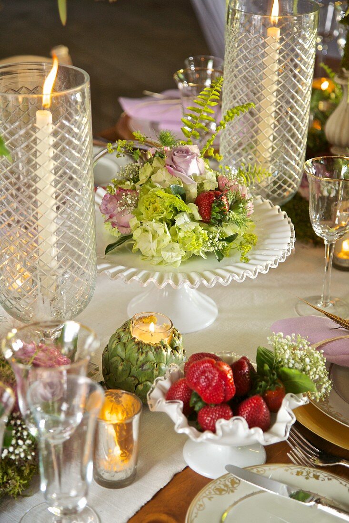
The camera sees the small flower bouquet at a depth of 121.6 centimeters.
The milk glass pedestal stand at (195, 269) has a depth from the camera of 119.5 centimeters.
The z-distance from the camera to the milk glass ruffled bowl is 94.3 centimeters.
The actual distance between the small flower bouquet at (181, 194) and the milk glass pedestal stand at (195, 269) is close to 10.2 centimeters.
